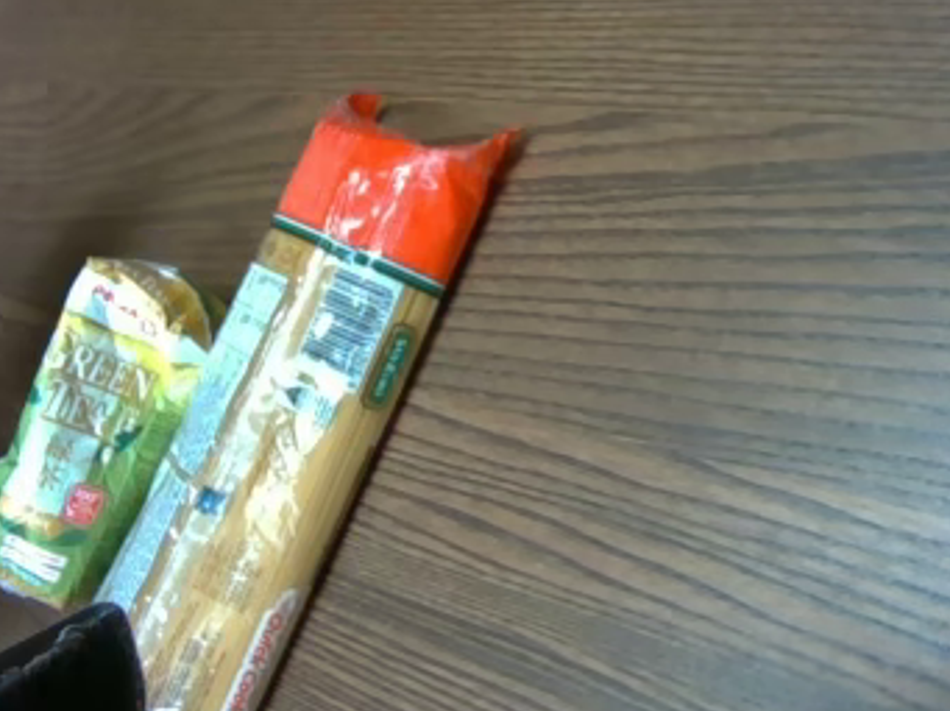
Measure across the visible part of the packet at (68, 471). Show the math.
Physical size ≈ 13.9 cm
Edges: (9, 589), (170, 268)
Apparent size = √((170 − 9)² + (589 − 268)²) = 359 px
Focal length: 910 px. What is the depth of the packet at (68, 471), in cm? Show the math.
Depth = focal length × physical size / apparent size = 910 × 13.9 / 359 = 35.2 cm
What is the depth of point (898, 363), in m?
0.28
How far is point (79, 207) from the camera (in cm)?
46.8
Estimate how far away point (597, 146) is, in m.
0.34
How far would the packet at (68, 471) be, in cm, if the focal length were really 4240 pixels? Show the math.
Depth = focal length × physical size / apparent size = 4240 × 13.9 / 359 = 164.2 cm
